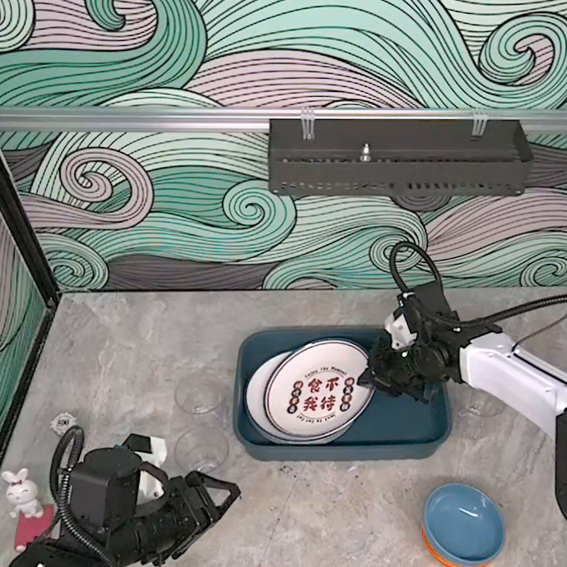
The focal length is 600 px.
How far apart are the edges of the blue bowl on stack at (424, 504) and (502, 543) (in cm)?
12.0
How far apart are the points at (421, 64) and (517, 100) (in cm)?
17.5
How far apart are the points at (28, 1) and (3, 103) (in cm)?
18.1
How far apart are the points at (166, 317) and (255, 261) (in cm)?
21.4
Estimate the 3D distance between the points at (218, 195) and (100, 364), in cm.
38.9
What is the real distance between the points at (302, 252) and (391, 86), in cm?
37.1
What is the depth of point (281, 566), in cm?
88.2
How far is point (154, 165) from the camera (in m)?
1.067
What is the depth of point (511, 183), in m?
0.949
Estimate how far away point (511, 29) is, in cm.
89.4
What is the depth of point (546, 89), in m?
0.967
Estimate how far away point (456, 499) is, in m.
0.850
